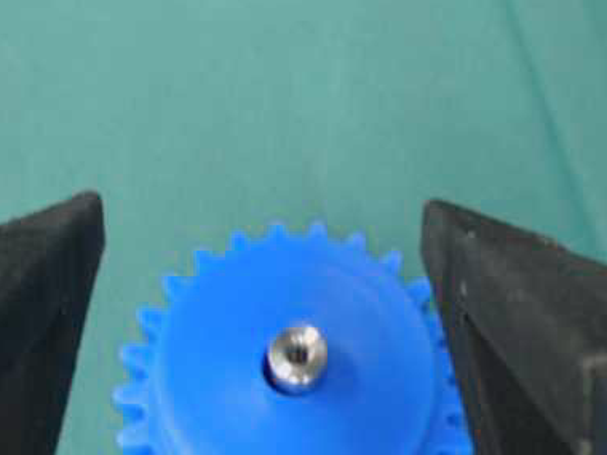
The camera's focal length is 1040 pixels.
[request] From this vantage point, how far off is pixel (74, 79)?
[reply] approx. 29.9 centimeters
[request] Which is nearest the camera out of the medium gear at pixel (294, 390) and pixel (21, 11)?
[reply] the medium gear at pixel (294, 390)
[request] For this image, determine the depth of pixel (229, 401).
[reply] approx. 21.1 centimeters
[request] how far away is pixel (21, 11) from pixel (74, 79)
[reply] approx. 3.1 centimeters
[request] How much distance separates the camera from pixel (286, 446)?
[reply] approx. 20.7 centimeters
